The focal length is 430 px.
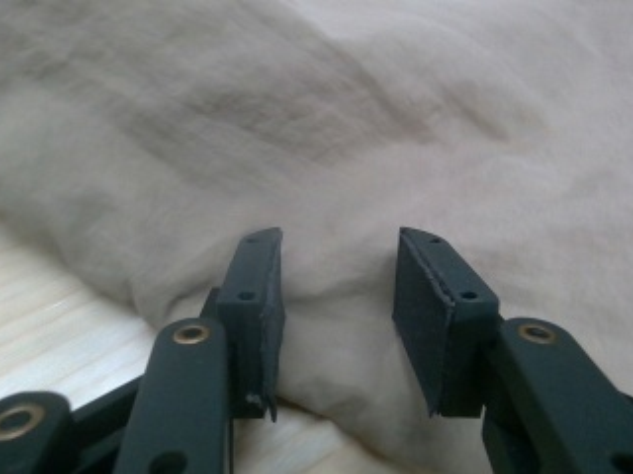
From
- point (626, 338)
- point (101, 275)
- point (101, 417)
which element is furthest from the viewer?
point (626, 338)

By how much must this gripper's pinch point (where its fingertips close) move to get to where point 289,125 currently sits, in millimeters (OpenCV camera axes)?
(-13, -39, 8)

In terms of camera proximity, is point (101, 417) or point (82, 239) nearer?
point (101, 417)

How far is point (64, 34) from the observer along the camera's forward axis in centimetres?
10.4

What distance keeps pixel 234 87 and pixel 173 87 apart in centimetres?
1.7

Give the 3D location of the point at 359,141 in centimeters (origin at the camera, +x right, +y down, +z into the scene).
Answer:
(1.3, -2.9, 13.1)

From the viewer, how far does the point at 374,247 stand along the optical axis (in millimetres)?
106

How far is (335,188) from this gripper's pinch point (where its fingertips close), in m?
0.021

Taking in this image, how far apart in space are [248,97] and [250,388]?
79 millimetres

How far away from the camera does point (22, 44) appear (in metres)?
0.100

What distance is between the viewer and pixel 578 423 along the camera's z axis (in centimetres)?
5.3

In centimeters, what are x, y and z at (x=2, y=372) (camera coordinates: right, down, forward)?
(-7.0, 3.0, 9.2)

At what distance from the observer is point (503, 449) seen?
66mm

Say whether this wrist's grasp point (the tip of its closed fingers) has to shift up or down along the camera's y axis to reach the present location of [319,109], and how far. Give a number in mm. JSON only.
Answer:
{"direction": "up", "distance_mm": 45}

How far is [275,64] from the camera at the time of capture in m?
0.126

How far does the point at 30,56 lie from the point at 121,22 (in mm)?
24

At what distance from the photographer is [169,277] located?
91mm

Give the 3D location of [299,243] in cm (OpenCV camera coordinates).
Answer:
(-0.4, 0.2, 10.1)

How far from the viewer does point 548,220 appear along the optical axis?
139mm

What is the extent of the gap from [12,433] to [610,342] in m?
0.129

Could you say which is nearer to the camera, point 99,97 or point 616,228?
point 99,97

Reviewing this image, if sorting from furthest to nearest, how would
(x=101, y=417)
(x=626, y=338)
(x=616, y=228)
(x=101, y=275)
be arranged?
1. (x=616, y=228)
2. (x=626, y=338)
3. (x=101, y=275)
4. (x=101, y=417)

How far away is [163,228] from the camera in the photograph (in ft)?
0.311

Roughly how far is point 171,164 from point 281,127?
0.034m

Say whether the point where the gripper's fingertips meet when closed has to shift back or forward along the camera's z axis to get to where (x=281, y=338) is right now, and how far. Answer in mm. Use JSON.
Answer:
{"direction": "back", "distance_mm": 23}

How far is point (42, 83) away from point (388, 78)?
99 millimetres
